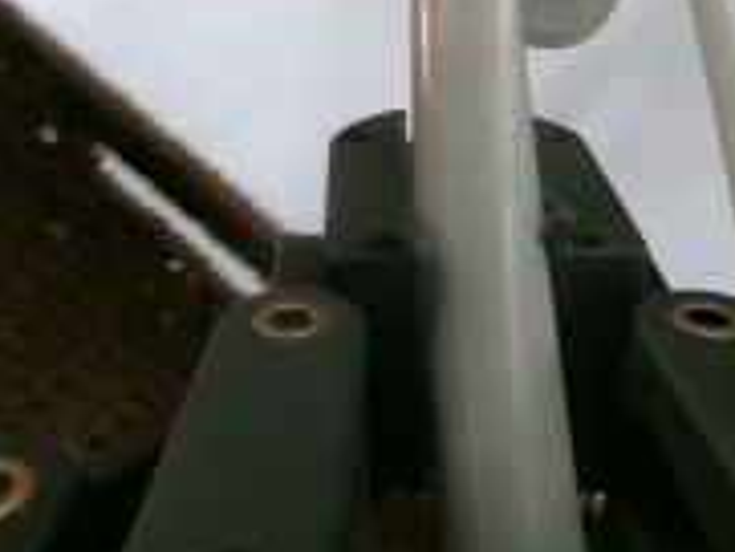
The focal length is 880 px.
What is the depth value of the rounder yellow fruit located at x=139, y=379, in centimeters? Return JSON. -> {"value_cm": null}
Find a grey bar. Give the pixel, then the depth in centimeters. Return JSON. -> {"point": [481, 290], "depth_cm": 8.5}
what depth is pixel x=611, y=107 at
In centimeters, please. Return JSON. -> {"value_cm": 42.8}
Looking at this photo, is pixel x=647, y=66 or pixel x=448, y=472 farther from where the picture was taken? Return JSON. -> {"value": "pixel x=647, y=66"}
